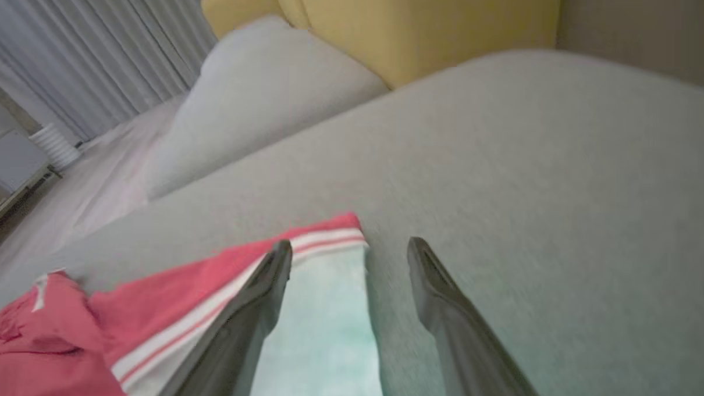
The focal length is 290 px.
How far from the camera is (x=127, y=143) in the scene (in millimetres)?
2474

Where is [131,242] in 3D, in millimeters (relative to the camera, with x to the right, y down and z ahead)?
(-256, 51, 320)

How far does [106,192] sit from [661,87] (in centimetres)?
230.5

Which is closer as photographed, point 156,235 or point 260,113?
point 156,235

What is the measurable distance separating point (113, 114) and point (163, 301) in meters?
4.165

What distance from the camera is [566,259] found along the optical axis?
0.518 feet

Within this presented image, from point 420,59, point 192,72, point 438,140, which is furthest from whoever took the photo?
point 192,72

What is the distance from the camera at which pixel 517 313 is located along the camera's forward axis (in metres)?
0.145

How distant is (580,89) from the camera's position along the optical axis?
27.5cm

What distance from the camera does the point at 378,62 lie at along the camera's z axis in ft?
2.172

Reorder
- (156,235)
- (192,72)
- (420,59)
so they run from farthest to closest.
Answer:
(192,72), (420,59), (156,235)

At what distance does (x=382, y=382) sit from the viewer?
14.1cm

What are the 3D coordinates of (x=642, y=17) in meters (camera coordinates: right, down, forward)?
(0.422, -0.264, 0.421)

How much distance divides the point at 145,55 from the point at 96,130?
107.7cm

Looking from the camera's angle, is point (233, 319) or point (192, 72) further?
point (192, 72)

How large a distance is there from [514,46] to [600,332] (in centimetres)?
54.7

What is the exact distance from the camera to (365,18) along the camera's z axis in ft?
2.084

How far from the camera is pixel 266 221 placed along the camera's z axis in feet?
0.852

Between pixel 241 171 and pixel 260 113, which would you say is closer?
pixel 241 171

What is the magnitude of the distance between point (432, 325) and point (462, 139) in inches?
8.60

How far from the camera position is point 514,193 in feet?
0.663

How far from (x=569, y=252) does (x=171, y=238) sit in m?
0.338

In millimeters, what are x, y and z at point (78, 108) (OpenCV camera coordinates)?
(-3032, -1004, 3115)
